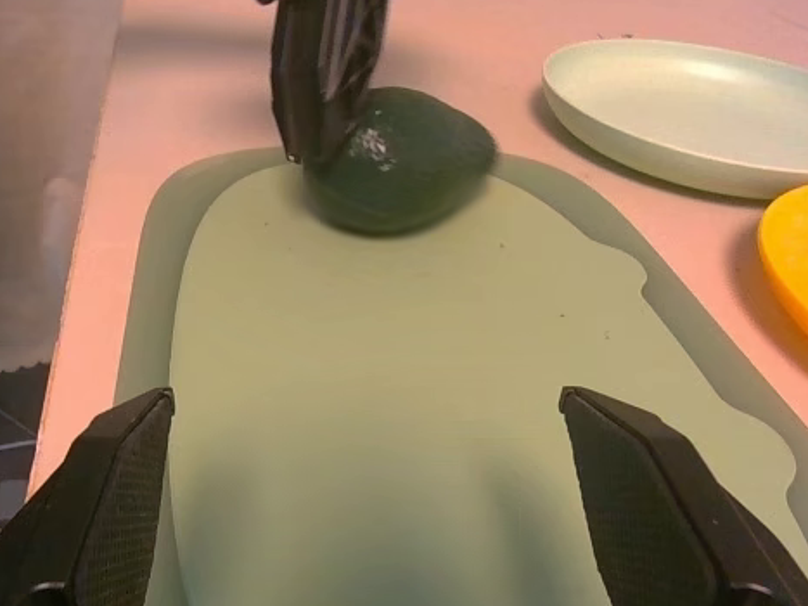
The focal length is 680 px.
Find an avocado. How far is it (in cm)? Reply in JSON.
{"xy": [417, 156], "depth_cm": 27.8}
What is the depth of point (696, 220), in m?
0.337
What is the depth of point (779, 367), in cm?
25.5
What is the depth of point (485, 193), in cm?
33.7
